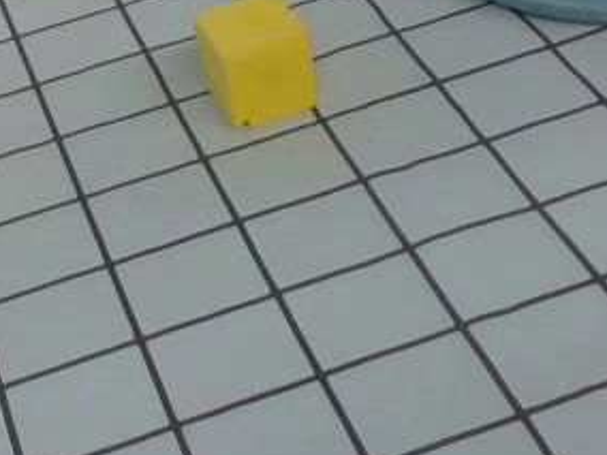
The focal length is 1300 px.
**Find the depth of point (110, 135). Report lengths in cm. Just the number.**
50.4

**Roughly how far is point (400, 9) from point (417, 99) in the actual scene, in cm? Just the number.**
6.3

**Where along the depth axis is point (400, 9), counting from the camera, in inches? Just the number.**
21.7

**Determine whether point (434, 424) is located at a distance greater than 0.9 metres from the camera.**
no

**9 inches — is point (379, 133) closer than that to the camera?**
no

